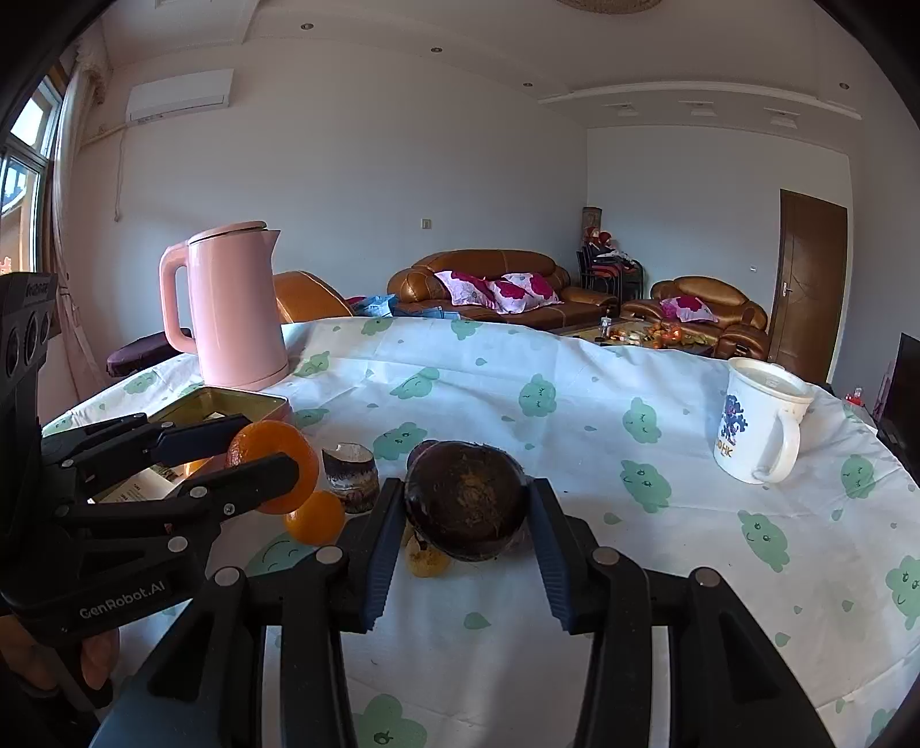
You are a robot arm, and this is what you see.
In which direction, rightward or leftward from the camera, would a sideways sweep of the white mug bring it into contact with the dark brown round fruit seen at x=464, y=492?
Answer: Leftward
If a cursor moved straight across the picture from right to left, would it pass the orange seen at x=317, y=521 before the white mug?
Answer: No
A point one quarter of the way from the pink kettle toward the dark brown round fruit seen at x=464, y=492 lies on which side of the pink kettle, left or right?
Answer: Right
In a selfie-style mirrored version of this photo, is the orange seen at x=317, y=521 on the left side?
Answer: No
Turn the image upside down: which of the pink kettle or the dark brown round fruit seen at x=464, y=492 would now appear higher?
Answer: The dark brown round fruit
